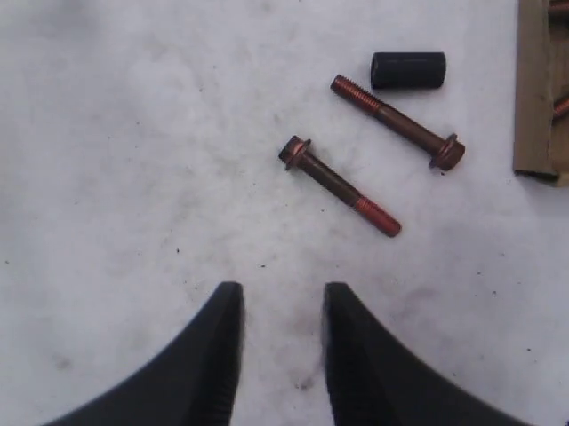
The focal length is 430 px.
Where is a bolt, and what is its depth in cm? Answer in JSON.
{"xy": [295, 155], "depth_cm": 21.0}
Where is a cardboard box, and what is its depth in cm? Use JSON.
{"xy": [542, 142], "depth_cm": 19.2}
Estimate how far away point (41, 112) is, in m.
0.223
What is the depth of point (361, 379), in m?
0.077
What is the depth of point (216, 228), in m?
0.223
